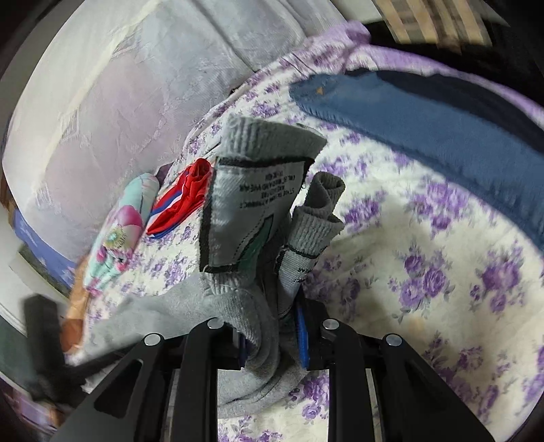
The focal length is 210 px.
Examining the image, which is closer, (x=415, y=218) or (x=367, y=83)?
(x=415, y=218)

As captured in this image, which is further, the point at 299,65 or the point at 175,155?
the point at 175,155

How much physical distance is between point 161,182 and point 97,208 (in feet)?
1.380

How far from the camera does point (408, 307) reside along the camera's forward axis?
12.8 centimetres

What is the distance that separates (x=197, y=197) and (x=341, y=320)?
0.410 m

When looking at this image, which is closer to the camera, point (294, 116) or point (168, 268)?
point (168, 268)

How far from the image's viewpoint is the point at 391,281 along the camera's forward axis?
0.487 ft

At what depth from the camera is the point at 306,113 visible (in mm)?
440

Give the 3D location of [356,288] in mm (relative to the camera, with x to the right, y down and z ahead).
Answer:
(71, 48, 164)

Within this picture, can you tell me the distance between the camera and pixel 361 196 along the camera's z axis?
22.0cm

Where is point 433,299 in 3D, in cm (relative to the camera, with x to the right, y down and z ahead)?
(12.0, 5.1, 11.8)

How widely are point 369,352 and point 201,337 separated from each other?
0.065 m

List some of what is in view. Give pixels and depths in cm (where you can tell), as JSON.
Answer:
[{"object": "grey pants", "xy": [258, 204]}, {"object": "white curtain", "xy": [119, 102], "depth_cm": 54.0}, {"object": "colourful pillow", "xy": [119, 235], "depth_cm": 52.4}]

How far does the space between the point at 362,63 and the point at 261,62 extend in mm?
340

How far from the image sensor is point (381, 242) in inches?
6.87

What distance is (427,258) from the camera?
13.9cm

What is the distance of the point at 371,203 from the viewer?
20.6cm

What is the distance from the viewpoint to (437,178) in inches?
6.67
